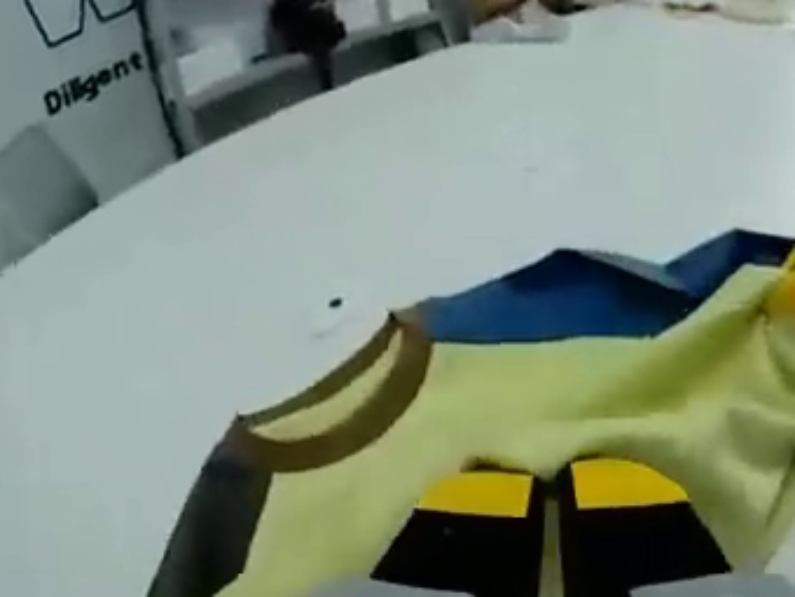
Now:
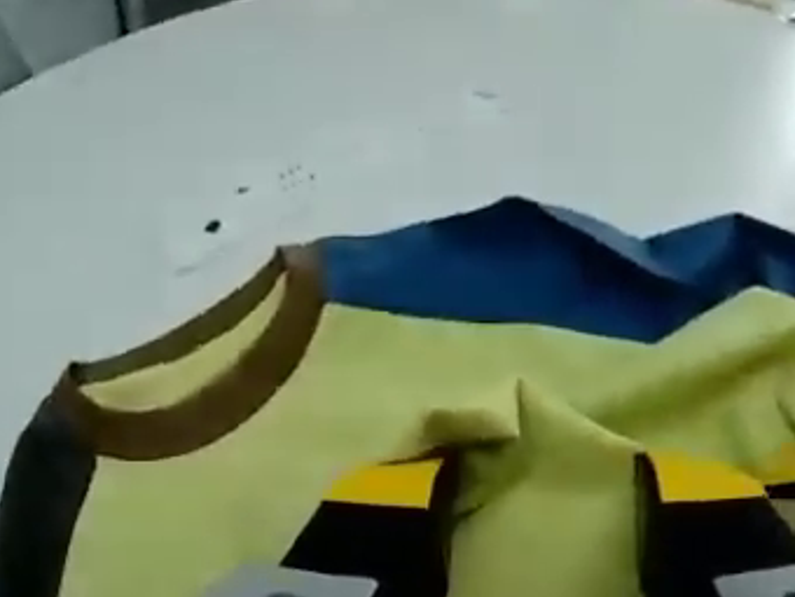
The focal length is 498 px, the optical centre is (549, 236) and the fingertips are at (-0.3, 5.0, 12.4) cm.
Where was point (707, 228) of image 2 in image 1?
[713, 246]
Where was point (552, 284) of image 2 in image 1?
[601, 306]
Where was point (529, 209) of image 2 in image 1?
[574, 256]
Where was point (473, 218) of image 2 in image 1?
[532, 270]
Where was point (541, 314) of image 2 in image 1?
[593, 329]
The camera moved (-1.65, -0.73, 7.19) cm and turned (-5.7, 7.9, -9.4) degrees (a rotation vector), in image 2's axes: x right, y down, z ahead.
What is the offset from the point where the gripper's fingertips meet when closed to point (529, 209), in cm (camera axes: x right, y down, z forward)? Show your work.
In image 1: (574, 256)
Lens distortion: small
Without the rotation = (574, 256) rotated by (5.7, -7.9, 9.4) degrees = (506, 205)
Disparity in x = 506 - 529 = -23 px
Pixels from centre = 506 - 549 = -43 px
Depth = (focal length × move right - pixels from centre × move ahead) / disparity = (498 × (-1.65) - (-43) × 7.19) / (-23) = (-821.7 - (-309.17)) / (-23) = -512.53 / (-23) = 22.3 cm
Right of the camera = (x - centre x) × depth / focal length = (529 - 549) × 22.3 / 498 = -0.9 cm
Down from the camera = (y - centre y) × depth / focal length = (209 - 236) × 22.3 / 498 = -1.2 cm
Offset = (right, down, depth) - fingertips = (-0.9, -1.2, 22.3) - (-0.3, 5.0, 12.4) = (-0.6, -6.2, 9.9) cm
Would closing now pinch that exact spot? no
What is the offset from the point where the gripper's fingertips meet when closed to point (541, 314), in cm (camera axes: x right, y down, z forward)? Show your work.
In image 1: (593, 329)
Lens distortion: small
Without the rotation = (593, 329) rotated by (5.7, -7.9, 9.4) degrees = (513, 279)
Disparity in y = 279 - 314 = -35 px
Pixels from centre = 279 - 236 = 43 px
Depth = (focal length × move down - pixels from centre × move ahead) / disparity = (498 × (-0.73) - 43 × 7.19) / (-35) = (-363.54 - 309.17) / (-35) = -672.71 / (-35) = 19.2 cm
Right of the camera = (x - centre x) × depth / focal length = (541 - 549) × 19.2 / 498 = -0.3 cm
Down from the camera = (y - centre y) × depth / focal length = (314 - 236) × 19.2 / 498 = 3.0 cm
Offset = (right, down, depth) - fingertips = (-0.3, 3.0, 19.2) - (-0.3, 5.0, 12.4) = (0.0, -2.0, 6.8) cm
Would closing now pinch that exact spot? no
